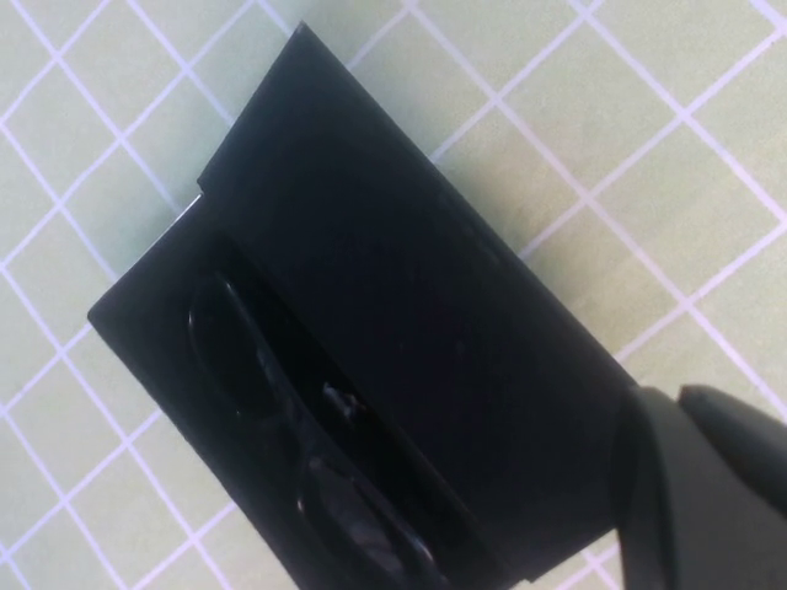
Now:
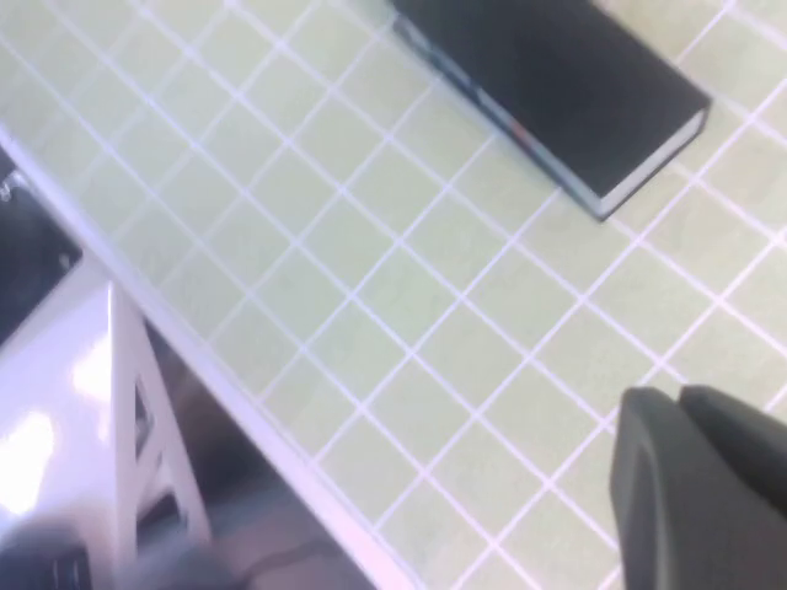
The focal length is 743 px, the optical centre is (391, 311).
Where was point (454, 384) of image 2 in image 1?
out of view
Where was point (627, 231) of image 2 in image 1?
out of view
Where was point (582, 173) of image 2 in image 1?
out of view
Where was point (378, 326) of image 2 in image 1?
out of view
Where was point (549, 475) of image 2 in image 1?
out of view
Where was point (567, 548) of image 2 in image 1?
out of view
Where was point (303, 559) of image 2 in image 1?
out of view
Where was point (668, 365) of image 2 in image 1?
out of view
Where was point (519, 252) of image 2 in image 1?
out of view
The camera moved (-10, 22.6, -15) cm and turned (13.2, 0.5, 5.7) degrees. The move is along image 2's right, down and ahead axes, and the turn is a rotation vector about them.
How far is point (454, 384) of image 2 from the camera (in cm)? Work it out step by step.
In image 1: out of view, so can't triangulate
Depth by eye ≈ 39.6 cm
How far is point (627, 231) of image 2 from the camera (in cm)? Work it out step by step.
In image 1: out of view, so can't triangulate
Depth by eye ≈ 39.0 cm
